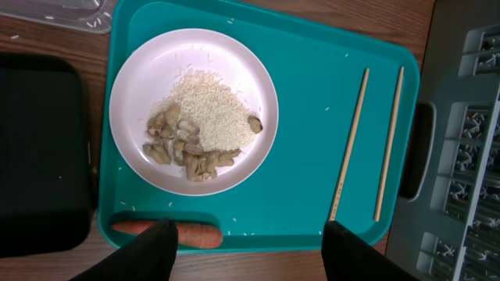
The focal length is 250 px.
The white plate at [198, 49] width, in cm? 18.5 centimeters
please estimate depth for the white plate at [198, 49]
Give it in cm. 28.5 centimeters
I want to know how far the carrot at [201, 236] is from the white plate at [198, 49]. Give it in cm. 21.9 centimeters
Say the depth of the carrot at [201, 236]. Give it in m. 0.303 meters
